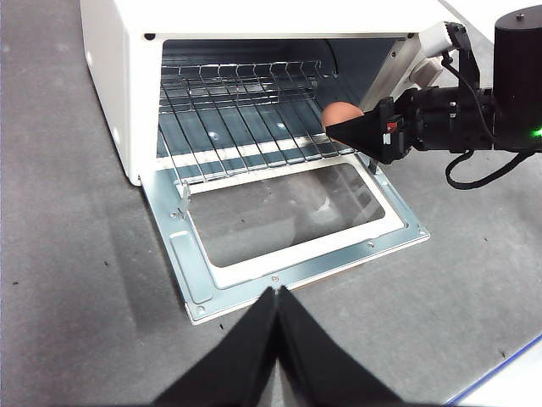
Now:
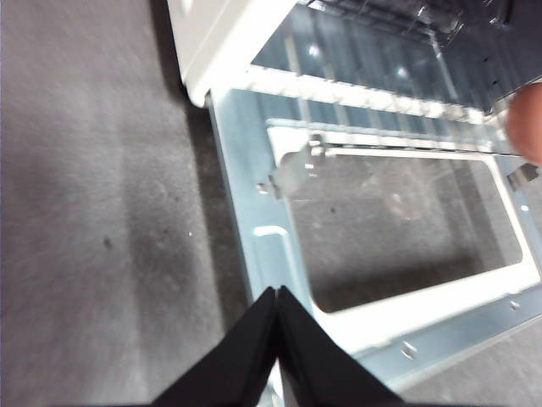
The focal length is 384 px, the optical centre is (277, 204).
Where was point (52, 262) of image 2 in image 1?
[80, 276]
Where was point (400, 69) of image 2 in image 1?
[280, 124]
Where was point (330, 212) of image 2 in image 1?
[241, 222]
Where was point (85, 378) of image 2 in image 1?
[103, 324]
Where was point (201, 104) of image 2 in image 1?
[139, 184]
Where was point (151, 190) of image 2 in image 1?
[125, 234]
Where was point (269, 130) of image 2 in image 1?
[177, 186]
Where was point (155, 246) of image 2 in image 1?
[131, 260]
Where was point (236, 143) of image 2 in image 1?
[157, 197]
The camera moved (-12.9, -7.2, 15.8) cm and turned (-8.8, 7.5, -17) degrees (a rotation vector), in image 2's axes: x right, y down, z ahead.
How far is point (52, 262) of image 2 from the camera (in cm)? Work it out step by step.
In image 1: (80, 276)
Lens distortion: small
Corrected for the turn = (80, 276) rotated by (8.8, -7.5, 17) degrees = (9, 148)
Disparity in y = 148 - 262 = -114 px
Pixels from centre = 148 - 204 = -56 px
Depth = (focal length * move down - pixels from centre * move ahead) / disparity = (384 * (-7.2) - (-56) * 15.8) / (-114) = (-2764.8 - (-884.8)) / (-114) = -1880 / (-114) = 16.5 cm
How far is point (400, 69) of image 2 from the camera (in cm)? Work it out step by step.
In image 1: (280, 124)
Lens distortion: small
Corrected for the turn = (280, 124) rotated by (8.8, -7.5, 17) degrees = (263, 57)
Disparity in x = 263 - 400 = -137 px
Pixels from centre = 263 - 277 = -14 px
Depth = (focal length * move right - pixels from centre * move ahead) / disparity = (384 * (-12.9) - (-14) * 15.8) / (-137) = (-4953.6 - (-221.2)) / (-137) = -4732.4 / (-137) = 34.5 cm
